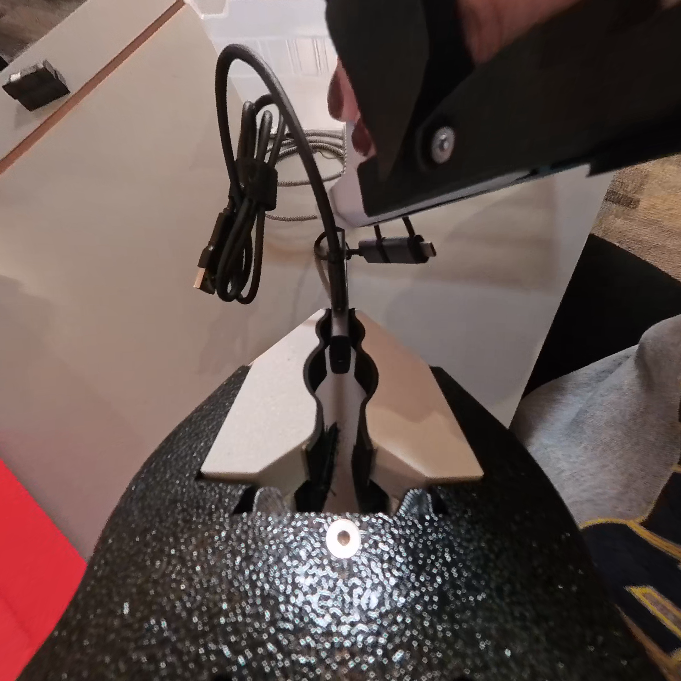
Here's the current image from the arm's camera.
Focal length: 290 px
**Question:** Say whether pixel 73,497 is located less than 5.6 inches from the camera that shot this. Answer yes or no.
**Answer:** no

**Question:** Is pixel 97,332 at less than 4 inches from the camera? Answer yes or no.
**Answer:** no

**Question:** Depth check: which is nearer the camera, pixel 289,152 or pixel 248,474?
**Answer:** pixel 248,474

